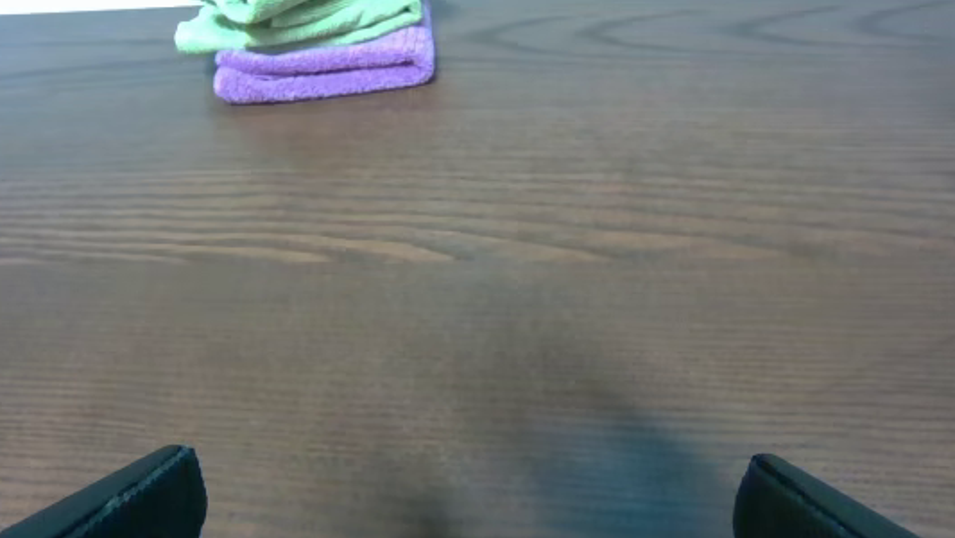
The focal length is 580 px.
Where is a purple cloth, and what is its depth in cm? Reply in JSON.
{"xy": [391, 63], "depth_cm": 40.5}
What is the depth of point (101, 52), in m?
0.49
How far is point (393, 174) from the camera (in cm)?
34.1
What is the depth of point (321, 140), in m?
0.37
